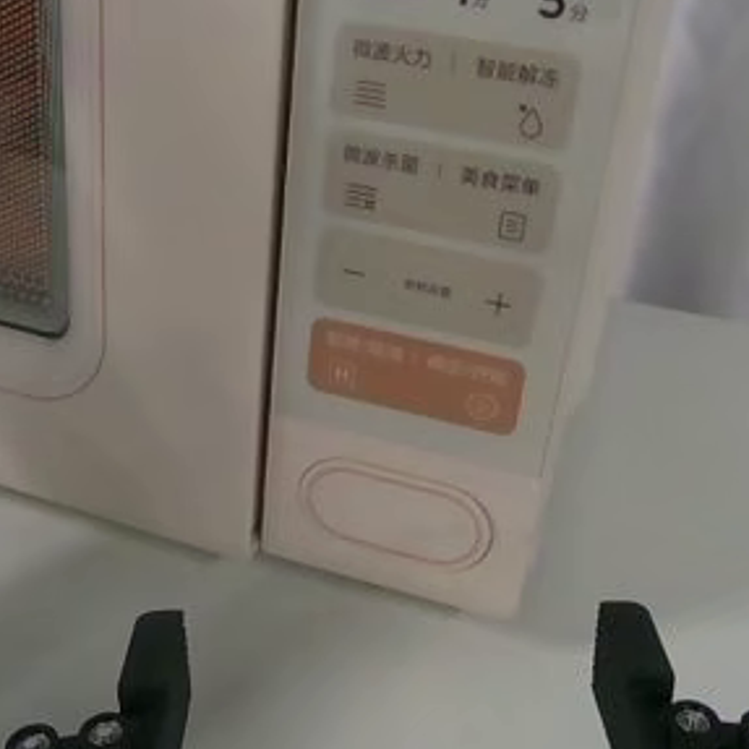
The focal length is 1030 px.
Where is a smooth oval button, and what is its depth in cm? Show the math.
Location: (377, 510)
Edges: (302, 488), (491, 539)
Size in pixels = √((491 − 302)² + (539 − 488)²) = 196 px
Physical size ≈ 5.6 cm
Distance = focal length × physical size / size in pixels = 1030 × 5.6 / 196 = 29.4 cm
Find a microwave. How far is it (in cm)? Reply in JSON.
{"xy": [97, 95], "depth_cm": 27.1}
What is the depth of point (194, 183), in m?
0.272
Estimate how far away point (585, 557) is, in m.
0.350
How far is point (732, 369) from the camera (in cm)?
47.7
